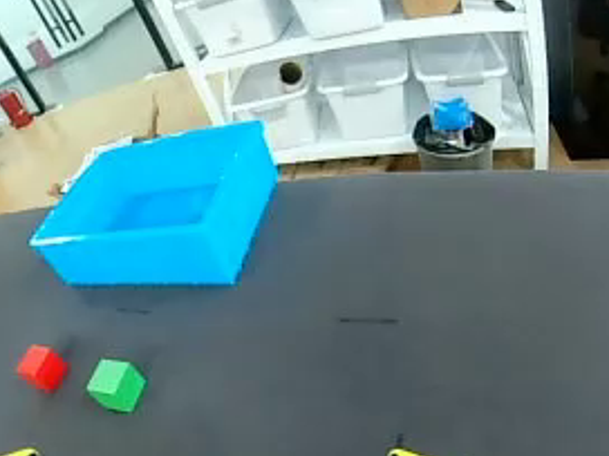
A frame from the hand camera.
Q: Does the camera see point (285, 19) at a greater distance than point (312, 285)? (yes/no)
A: yes
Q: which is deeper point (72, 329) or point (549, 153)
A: point (549, 153)
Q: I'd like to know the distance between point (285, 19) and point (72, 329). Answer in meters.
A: 1.32
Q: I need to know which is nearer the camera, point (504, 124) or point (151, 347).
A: point (151, 347)
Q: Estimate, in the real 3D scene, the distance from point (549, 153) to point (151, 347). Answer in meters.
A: 1.65
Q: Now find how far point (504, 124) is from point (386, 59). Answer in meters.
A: 0.45
